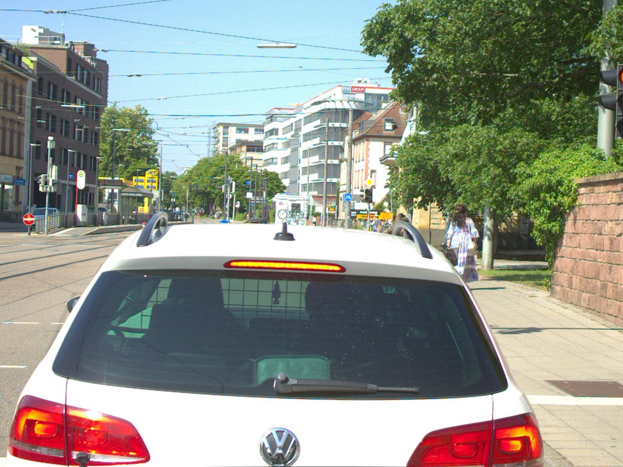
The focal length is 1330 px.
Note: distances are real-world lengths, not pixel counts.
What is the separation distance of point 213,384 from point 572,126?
37.7m

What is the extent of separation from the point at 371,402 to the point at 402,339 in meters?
0.20

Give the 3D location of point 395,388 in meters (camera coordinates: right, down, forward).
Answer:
(0.23, 0.42, 3.67)

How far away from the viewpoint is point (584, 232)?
2154cm

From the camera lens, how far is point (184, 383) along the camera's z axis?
3735 mm

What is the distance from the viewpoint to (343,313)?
376cm

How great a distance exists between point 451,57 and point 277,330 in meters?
22.3

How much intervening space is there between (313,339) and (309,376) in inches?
4.6

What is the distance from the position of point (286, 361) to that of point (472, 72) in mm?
25972

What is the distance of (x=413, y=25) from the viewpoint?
90.8ft

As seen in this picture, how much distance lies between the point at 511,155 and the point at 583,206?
17.4 metres

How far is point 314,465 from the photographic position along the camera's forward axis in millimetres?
3564

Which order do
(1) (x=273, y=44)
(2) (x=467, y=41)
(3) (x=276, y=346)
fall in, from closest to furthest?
(3) (x=276, y=346) < (2) (x=467, y=41) < (1) (x=273, y=44)

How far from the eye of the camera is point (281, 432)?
360 centimetres

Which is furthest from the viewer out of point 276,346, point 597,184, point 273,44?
point 273,44

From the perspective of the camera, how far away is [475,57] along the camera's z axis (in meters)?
25.3

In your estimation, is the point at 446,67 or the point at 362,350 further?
the point at 446,67

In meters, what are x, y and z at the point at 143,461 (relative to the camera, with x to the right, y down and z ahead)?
(-0.48, 0.64, 3.76)

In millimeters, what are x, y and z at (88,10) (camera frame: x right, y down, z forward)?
(-4557, -4516, 27199)

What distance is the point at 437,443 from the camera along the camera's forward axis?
12.0 feet

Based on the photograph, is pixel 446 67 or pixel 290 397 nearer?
pixel 290 397

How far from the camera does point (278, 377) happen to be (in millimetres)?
3809

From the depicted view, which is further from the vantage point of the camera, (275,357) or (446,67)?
(446,67)
